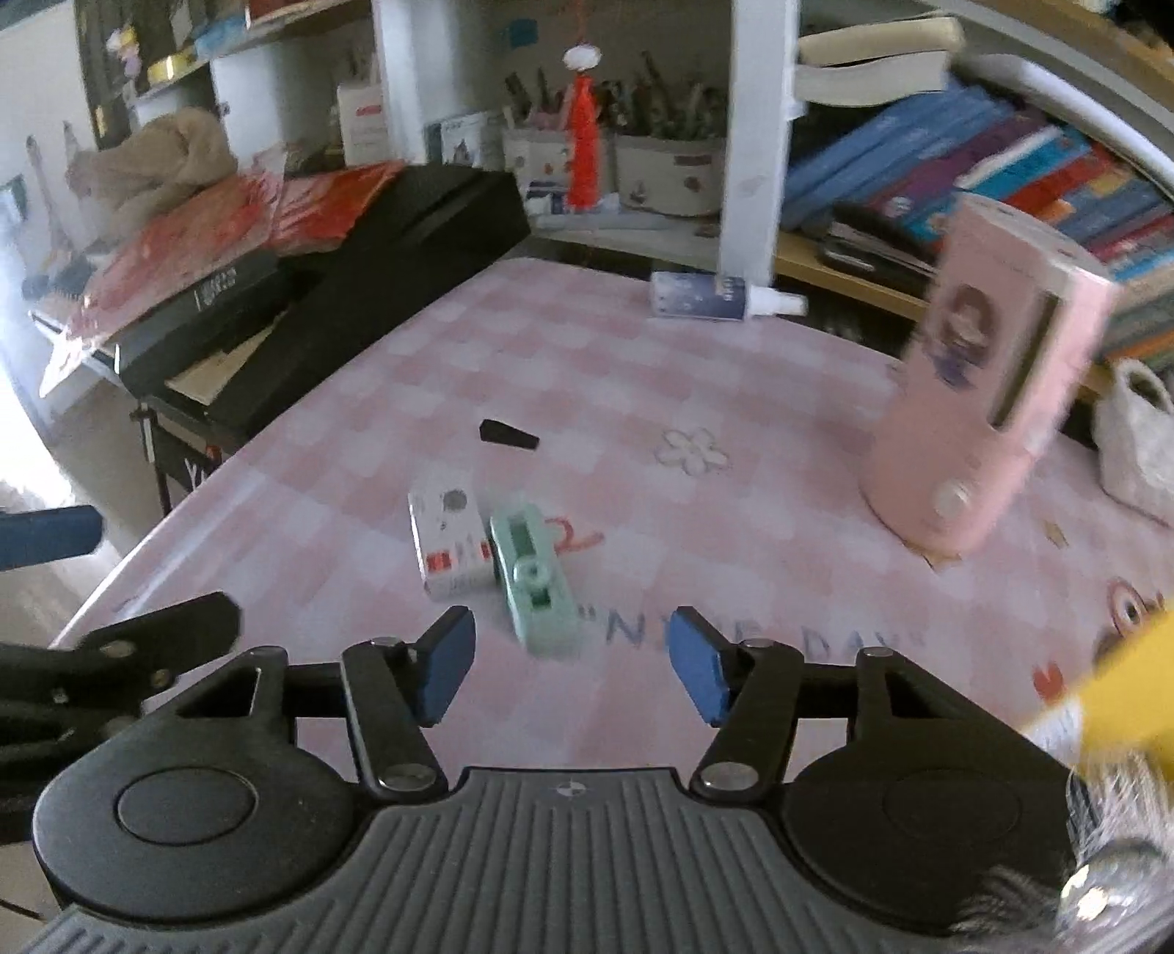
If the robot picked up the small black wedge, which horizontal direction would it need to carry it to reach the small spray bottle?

Right.

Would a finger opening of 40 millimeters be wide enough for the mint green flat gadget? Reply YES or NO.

YES.

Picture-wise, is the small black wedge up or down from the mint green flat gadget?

Up.

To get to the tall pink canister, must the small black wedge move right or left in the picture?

Right.

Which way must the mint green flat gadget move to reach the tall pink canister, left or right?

Right.

